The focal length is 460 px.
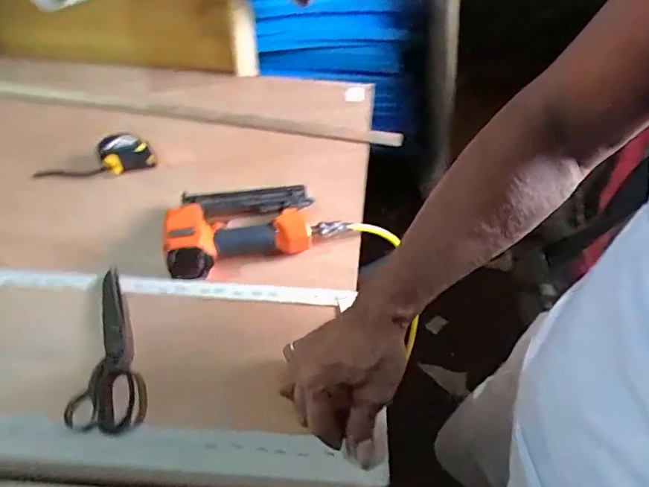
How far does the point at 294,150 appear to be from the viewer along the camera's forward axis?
827mm

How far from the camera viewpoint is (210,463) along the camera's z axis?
0.39m

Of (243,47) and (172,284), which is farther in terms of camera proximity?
(243,47)

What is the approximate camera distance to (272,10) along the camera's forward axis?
1176mm

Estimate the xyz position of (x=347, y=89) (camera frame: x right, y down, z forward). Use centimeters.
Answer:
(5.1, -33.4, 99.3)

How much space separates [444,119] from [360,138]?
779mm

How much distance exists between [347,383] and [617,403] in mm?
181

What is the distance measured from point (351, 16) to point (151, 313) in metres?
1.07

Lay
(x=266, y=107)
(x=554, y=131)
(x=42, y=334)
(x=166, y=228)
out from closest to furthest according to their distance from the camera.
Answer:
(x=554, y=131)
(x=42, y=334)
(x=166, y=228)
(x=266, y=107)

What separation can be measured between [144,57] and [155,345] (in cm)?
89.1

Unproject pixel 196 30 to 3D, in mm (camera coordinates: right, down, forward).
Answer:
(-297, -491, 1058)

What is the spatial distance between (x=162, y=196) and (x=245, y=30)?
2.161 ft

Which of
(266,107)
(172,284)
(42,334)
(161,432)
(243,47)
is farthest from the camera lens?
(243,47)

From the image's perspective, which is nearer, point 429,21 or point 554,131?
point 554,131

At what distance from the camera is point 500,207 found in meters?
0.37

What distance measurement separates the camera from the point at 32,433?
1.291ft

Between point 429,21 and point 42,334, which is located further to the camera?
point 429,21

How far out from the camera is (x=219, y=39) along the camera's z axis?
109.3 centimetres

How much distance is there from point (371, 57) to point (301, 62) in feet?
0.69

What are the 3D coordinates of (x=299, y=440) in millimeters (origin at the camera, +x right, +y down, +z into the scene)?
(-22, 174, 404)

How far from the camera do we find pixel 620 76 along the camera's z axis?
1.073ft

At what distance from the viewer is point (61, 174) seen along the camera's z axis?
0.75 m

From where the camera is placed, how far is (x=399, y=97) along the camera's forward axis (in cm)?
144.8
